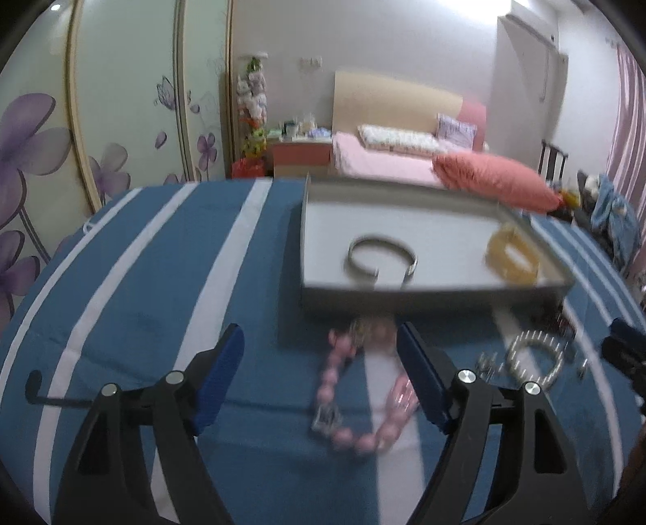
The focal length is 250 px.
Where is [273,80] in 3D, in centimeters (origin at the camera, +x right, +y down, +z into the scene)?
(-41.1, -151.7, 165.2)

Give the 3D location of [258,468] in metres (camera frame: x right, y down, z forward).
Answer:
(-0.035, 0.113, 0.100)

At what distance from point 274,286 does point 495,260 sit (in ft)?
0.82

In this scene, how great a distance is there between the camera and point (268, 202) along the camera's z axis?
12.86 inches

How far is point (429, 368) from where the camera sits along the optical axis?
7.7cm

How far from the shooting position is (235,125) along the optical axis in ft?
5.87

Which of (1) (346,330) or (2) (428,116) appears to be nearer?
(1) (346,330)

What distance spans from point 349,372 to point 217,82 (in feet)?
6.85

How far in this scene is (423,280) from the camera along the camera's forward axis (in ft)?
0.74

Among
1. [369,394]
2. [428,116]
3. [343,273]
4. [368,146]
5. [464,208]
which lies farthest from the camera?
[428,116]

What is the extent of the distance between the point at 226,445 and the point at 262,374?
0.178 feet

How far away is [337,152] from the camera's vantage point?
159.5 centimetres

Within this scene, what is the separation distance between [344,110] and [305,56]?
23.36 inches

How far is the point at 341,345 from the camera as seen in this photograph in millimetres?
157

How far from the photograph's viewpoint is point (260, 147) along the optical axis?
1.81m

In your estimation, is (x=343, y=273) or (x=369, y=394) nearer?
(x=369, y=394)

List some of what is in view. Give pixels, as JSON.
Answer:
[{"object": "pink bead bracelet", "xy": [362, 389]}]

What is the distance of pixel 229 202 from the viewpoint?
0.32 meters
